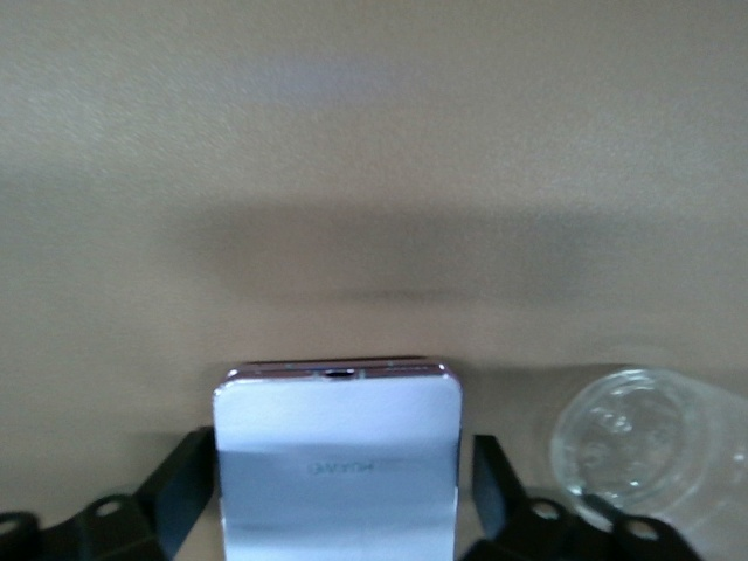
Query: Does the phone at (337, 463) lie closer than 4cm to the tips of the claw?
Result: Yep.
